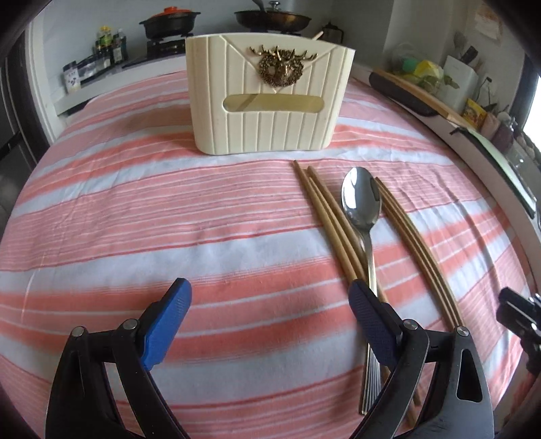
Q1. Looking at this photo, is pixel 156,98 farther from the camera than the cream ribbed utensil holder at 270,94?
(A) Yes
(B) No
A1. (A)

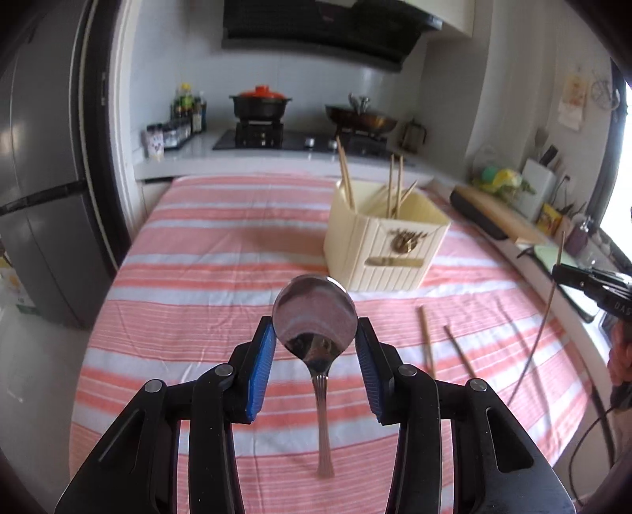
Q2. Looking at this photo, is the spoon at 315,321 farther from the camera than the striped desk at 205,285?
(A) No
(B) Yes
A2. (A)

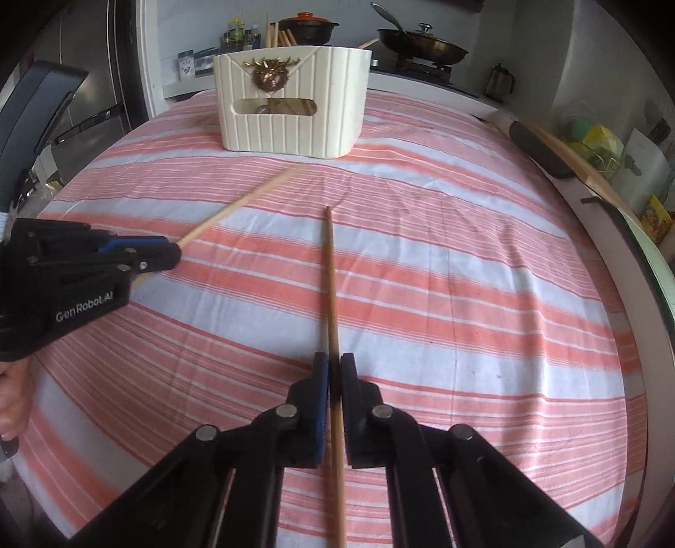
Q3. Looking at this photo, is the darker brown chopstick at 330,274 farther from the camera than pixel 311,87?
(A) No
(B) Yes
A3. (A)

